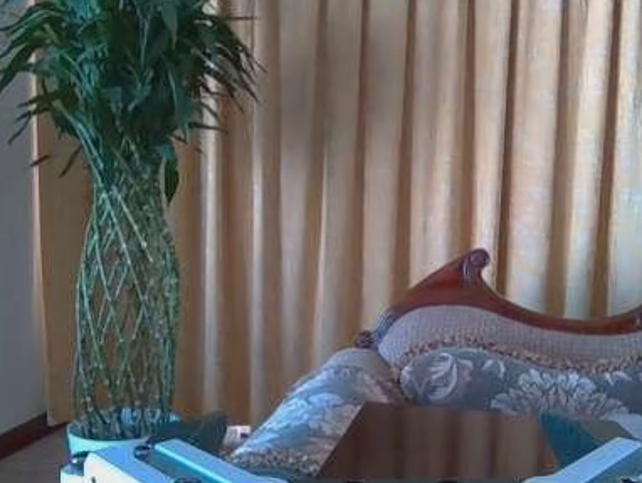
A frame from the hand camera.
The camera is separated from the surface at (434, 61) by 238 centimeters.
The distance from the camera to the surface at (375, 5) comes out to 242 centimeters.
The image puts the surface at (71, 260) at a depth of 273 centimeters.
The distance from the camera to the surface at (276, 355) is 259 centimeters.
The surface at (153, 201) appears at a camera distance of 199 centimeters.
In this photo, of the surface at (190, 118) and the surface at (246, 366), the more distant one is the surface at (246, 366).
